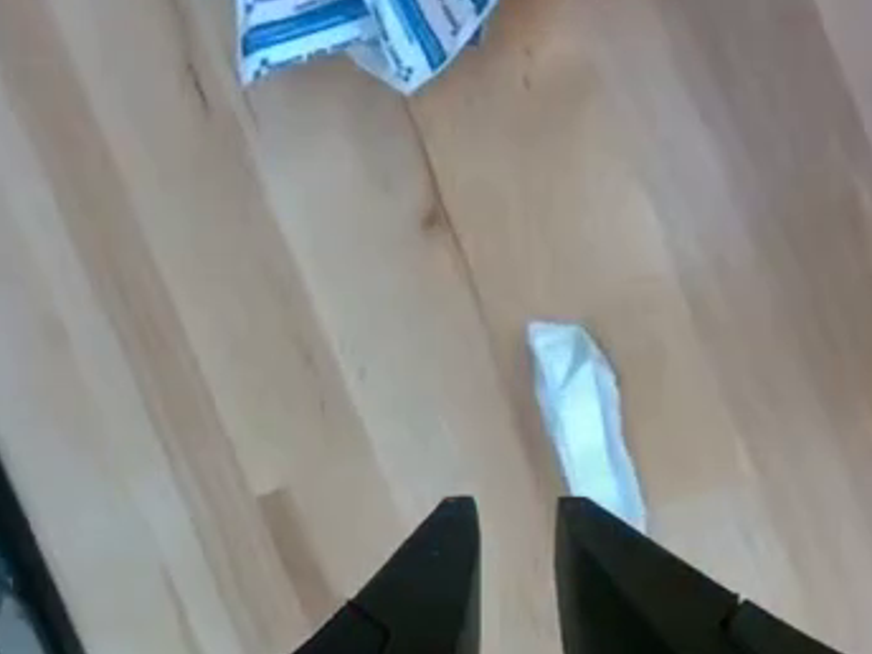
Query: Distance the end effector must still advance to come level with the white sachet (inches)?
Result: approximately 3.2 inches
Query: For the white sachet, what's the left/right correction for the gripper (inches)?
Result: 0.7 inches to the right
